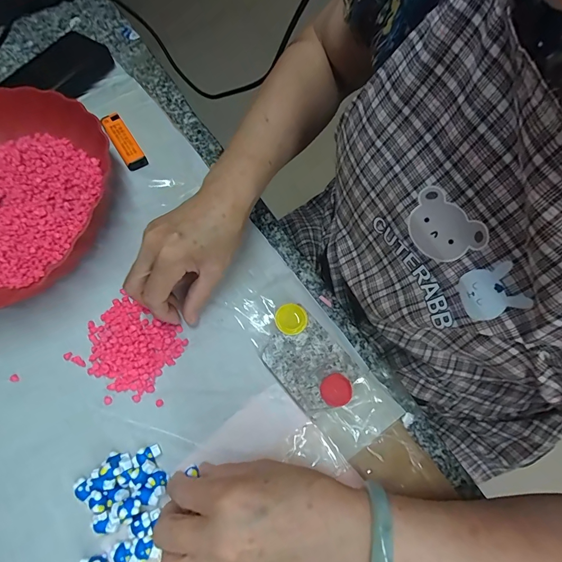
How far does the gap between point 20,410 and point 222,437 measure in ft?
0.606

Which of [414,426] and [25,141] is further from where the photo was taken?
[25,141]

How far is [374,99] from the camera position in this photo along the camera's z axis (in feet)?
0.811

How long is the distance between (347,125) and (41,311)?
0.327m

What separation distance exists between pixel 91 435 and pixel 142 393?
0.172 ft

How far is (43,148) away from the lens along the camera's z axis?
38.9cm

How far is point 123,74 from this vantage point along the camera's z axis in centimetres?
46.5

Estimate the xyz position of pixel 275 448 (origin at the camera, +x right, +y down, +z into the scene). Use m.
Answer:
(-0.004, 0.142, 0.290)

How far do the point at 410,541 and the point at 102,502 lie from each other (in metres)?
0.223

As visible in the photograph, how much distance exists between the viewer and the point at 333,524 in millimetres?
213

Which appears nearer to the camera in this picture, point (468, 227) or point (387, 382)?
point (468, 227)

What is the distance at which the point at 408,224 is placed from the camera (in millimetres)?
250

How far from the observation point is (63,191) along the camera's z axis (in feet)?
1.226

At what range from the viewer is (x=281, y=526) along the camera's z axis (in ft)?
0.683

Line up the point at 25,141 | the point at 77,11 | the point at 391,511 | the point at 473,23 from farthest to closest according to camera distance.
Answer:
1. the point at 77,11
2. the point at 25,141
3. the point at 391,511
4. the point at 473,23

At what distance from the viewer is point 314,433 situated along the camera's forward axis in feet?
0.974

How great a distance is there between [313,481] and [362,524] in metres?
0.038

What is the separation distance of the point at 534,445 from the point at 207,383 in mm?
331

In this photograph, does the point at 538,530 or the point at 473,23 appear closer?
the point at 473,23

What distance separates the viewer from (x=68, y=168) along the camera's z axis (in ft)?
1.247

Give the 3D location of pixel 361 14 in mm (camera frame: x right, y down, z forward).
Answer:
(62, -205, 273)

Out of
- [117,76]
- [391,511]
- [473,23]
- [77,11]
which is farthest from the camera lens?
[77,11]

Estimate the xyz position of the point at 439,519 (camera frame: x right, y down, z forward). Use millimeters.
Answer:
(100, 151, 218)
